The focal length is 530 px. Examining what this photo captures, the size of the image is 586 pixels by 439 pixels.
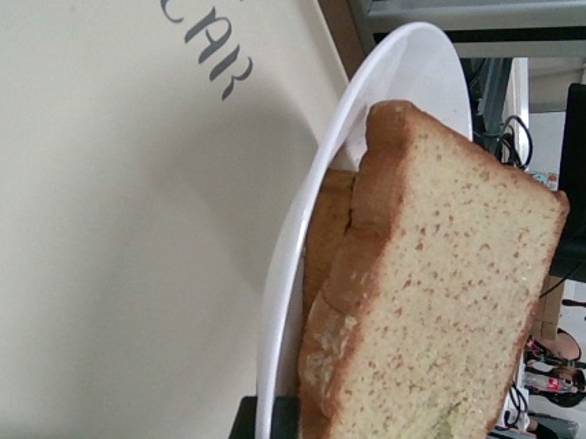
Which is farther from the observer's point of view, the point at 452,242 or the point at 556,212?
the point at 556,212

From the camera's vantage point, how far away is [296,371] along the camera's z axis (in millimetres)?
171

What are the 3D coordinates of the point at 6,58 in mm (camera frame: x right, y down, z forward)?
(-80, -45, 148)

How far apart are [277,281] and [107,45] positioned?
0.10 meters

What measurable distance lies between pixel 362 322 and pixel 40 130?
112 mm

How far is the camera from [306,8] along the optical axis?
285 mm

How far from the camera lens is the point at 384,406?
6.61 inches

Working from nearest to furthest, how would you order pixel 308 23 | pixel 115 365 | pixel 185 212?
pixel 115 365 < pixel 185 212 < pixel 308 23

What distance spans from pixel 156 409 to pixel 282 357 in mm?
83

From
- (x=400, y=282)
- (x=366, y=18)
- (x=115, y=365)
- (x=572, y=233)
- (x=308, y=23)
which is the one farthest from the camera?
(x=572, y=233)

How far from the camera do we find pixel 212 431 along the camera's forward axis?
10.06 inches

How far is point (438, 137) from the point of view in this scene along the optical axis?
16.6cm

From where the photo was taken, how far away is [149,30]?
19.5 centimetres

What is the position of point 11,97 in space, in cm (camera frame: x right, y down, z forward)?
(-8.0, -3.4, 15.1)

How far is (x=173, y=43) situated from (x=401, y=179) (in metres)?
0.11

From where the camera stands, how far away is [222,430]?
26.3 centimetres

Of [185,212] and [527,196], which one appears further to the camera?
[185,212]

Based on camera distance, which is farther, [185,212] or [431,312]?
[185,212]

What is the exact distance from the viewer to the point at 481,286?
0.19m

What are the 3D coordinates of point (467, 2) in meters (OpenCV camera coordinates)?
(0.110, -0.137, 0.333)

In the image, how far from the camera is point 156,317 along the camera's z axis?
0.698 feet

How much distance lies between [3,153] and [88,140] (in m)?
0.03

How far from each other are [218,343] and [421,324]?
113mm
